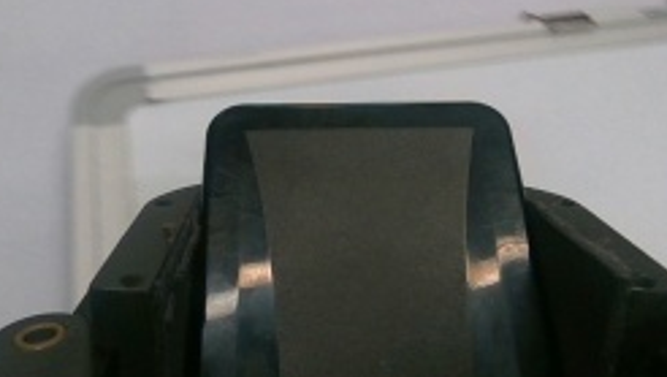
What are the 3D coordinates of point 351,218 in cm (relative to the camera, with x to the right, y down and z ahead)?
(0.3, 0.5, 9.0)

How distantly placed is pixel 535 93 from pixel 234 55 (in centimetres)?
11.2

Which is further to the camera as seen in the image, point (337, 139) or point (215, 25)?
point (215, 25)

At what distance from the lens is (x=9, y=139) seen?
194 millimetres

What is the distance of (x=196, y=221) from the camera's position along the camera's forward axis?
9.2cm

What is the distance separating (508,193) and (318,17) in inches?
6.74

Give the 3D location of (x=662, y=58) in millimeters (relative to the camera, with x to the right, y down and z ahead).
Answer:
(124, -49, 233)

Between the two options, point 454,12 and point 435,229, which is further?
point 454,12

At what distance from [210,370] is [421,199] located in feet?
0.135

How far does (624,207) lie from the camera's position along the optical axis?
19.2 cm

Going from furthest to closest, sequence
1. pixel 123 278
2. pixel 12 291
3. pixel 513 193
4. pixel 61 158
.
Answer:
1. pixel 61 158
2. pixel 12 291
3. pixel 513 193
4. pixel 123 278

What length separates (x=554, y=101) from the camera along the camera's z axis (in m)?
0.214

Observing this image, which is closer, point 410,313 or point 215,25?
point 410,313

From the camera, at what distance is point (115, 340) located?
69mm

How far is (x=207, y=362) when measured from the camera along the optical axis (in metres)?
0.077

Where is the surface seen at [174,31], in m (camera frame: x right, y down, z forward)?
(-0.064, -0.063, 0.236)

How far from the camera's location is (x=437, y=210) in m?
0.092

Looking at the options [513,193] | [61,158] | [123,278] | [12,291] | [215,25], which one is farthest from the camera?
[215,25]

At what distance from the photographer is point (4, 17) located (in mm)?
233

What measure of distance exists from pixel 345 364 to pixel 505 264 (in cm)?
2.9

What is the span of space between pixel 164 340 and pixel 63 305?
105mm

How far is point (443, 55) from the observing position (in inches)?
8.64
